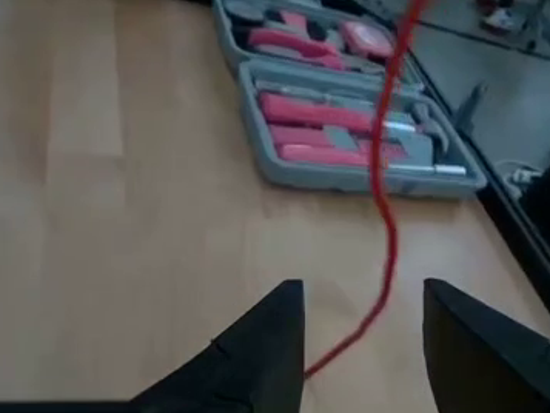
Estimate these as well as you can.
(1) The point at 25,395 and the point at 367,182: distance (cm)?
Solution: approx. 24.7cm
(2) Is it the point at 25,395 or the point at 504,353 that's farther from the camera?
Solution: the point at 25,395
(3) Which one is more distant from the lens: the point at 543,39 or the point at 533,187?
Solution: the point at 543,39
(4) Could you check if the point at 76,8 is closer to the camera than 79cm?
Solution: yes
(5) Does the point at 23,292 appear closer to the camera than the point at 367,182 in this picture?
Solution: yes
